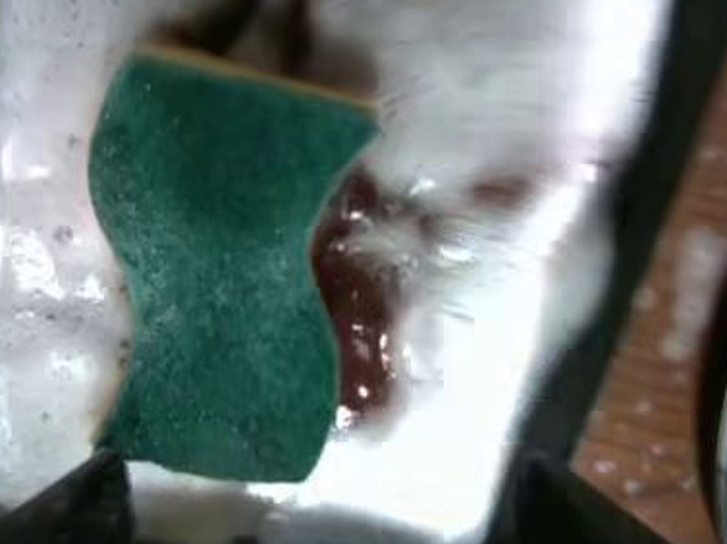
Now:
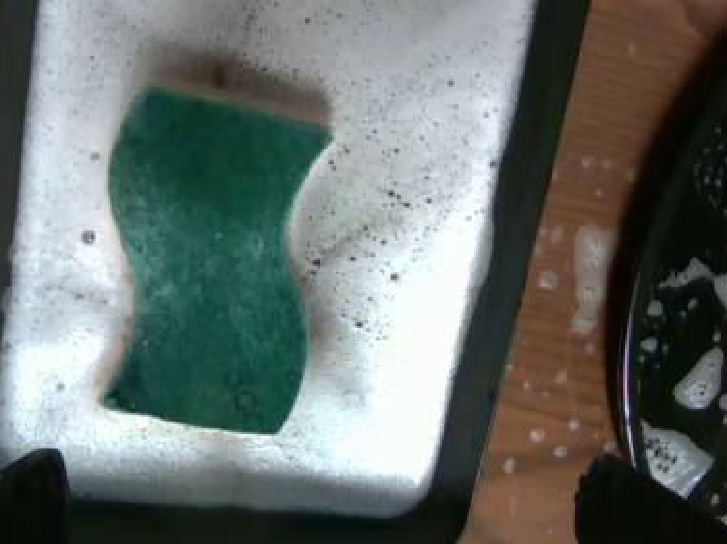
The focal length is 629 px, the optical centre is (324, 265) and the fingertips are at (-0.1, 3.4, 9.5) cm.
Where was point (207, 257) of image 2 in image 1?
[217, 282]
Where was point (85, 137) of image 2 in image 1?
[60, 116]
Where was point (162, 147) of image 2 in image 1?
[155, 140]
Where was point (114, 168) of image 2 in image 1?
[95, 167]
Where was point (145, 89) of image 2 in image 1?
[129, 59]
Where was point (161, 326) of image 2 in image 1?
[162, 360]
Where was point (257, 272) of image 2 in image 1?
[279, 297]
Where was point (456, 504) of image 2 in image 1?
out of view
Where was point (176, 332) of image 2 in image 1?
[181, 369]
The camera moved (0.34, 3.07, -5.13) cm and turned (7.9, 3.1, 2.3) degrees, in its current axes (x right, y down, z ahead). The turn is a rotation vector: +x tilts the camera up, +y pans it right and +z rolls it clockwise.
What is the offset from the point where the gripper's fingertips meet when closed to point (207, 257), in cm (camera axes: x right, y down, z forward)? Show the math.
Match in image 1: (217, 282)
Lens distortion: small
Corrected for the turn = (217, 282) rotated by (-7.9, -3.1, -2.3) degrees = (182, 375)
Disparity in y = 375 - 257 = 118 px
Pixels from centre = 375 - 265 = 110 px
Depth = (focal length · move down - pixels from centre · move ahead) / disparity = (629 · 3.07 - 110 · (-5.13)) / 118 = (1931.03 - (-564.3)) / 118 = 2495.33 / 118 = 21.1 cm
Right of the camera = (x - centre x) · depth / focal length = (207 - 324) · 21.1 / 629 = -3.9 cm
Down from the camera = (y - centre y) · depth / focal length = (257 - 265) · 21.1 / 629 = -0.3 cm
From the fingertips = (right, down, depth) - fingertips = (-3.9, -0.3, 21.1) - (-0.1, 3.4, 9.5) = (-3.8, -3.7, 11.6) cm
Is that point where the fingertips would close? no
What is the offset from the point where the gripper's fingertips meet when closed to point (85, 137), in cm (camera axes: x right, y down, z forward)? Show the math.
Match in image 1: (60, 116)
Lens distortion: small
Corrected for the turn = (60, 116) rotated by (-7.9, -3.1, -2.3) degrees = (21, 214)
Disparity in y = 214 - 137 = 77 px
Pixels from centre = 214 - 265 = -51 px
Depth = (focal length · move down - pixels from centre · move ahead) / disparity = (629 · 3.07 - (-51) · (-5.13)) / 77 = (1931.03 - 261.63) / 77 = 1669.4 / 77 = 21.7 cm
Right of the camera = (x - centre x) · depth / focal length = (85 - 324) · 21.7 / 629 = -8.2 cm
Down from the camera = (y - centre y) · depth / focal length = (137 - 265) · 21.7 / 629 = -4.4 cm
From the fingertips = (right, down, depth) - fingertips = (-8.2, -4.4, 21.7) - (-0.1, 3.4, 9.5) = (-8.1, -7.8, 12.2) cm
Is that point where the fingertips would close? no
